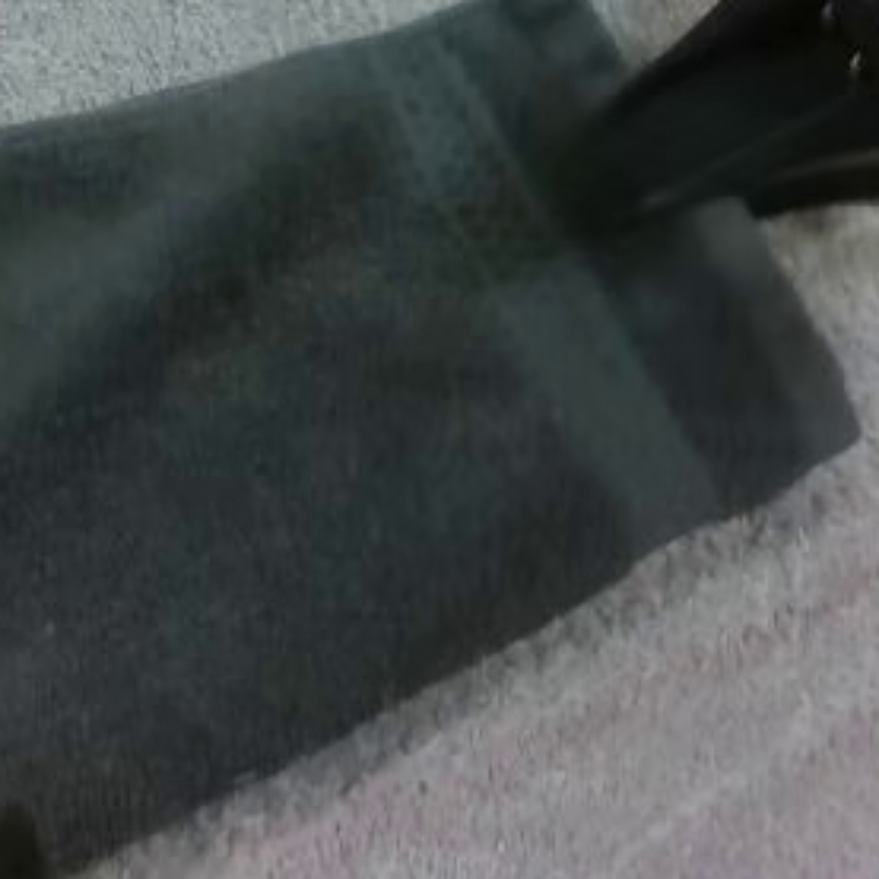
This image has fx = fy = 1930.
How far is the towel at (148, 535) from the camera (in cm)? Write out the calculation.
Real size ~ 12.9 cm
Edges: (43, 124), (215, 794)
Size in pixels = sqrt((215 - 43)**2 + (794 - 124)**2) = 692 px
Distance from the camera = focal length * real size / size in pixels = 1930 * 12.9 / 692 = 36.0 cm
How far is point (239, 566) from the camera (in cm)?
35.1
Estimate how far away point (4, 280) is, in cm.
35.6
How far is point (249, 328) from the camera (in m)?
0.37
